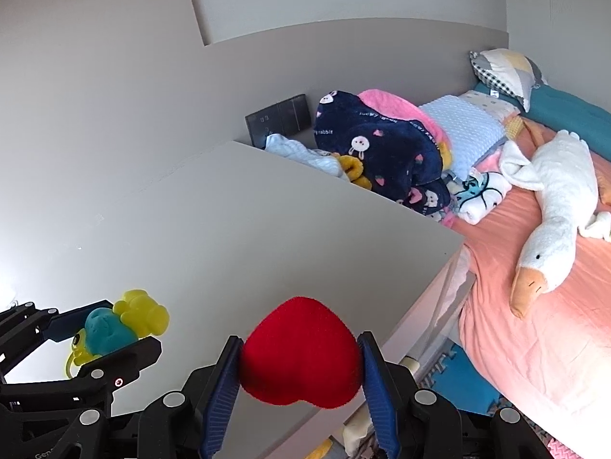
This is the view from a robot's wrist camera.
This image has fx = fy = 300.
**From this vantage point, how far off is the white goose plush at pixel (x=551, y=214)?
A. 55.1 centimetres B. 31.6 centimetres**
A. 55.1 centimetres

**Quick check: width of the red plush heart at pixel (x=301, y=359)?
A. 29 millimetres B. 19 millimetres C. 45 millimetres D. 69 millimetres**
C. 45 millimetres

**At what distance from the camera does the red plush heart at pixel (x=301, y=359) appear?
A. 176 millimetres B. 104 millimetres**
B. 104 millimetres

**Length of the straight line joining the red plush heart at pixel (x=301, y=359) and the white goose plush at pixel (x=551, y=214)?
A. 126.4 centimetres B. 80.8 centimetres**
B. 80.8 centimetres

